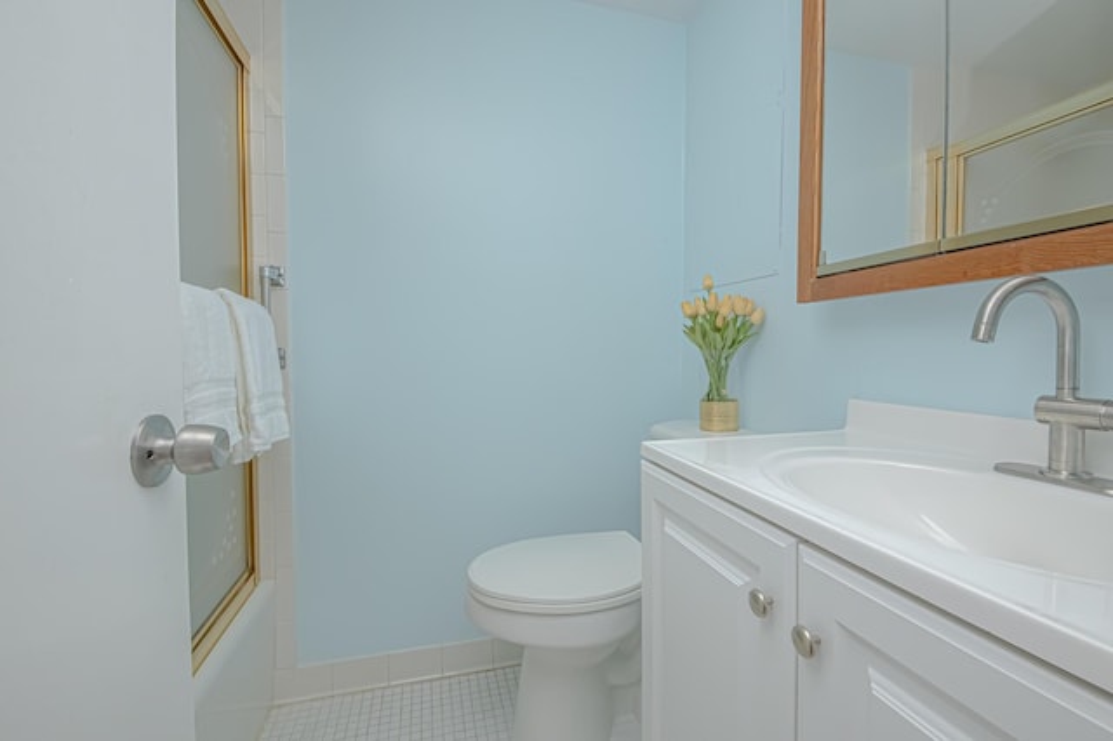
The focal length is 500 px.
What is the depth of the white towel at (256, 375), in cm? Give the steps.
Endpoints: (233, 291), (252, 458)
Real size ~ 36.2 cm
Size in the image = sqrt((252 - 233)**2 + (458 - 291)**2) = 168 px
Depth = focal length * real size / size in the image = 500 * 36.2 / 168 = 107.7 cm
